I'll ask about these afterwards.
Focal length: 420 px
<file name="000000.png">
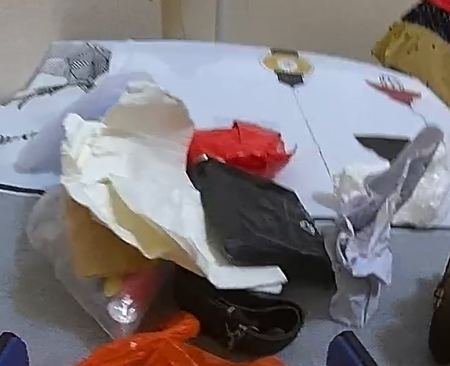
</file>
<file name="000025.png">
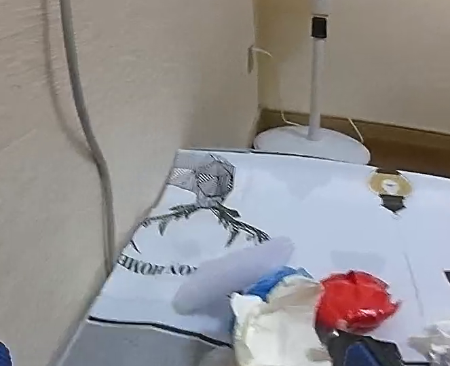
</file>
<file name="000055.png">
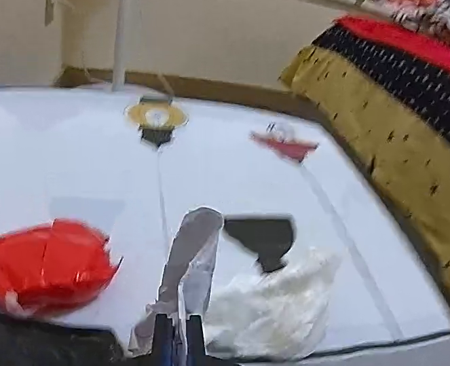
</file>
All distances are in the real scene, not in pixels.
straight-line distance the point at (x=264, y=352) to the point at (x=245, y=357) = 1.1 cm
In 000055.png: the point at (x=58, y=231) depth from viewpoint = 21.7 cm
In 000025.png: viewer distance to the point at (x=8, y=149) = 22.3 cm
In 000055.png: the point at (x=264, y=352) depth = 20.2 cm
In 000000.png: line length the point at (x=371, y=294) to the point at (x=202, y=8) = 141.5 cm
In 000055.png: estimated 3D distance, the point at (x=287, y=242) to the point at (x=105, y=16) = 126.1 cm
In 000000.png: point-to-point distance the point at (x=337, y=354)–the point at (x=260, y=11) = 148.6 cm
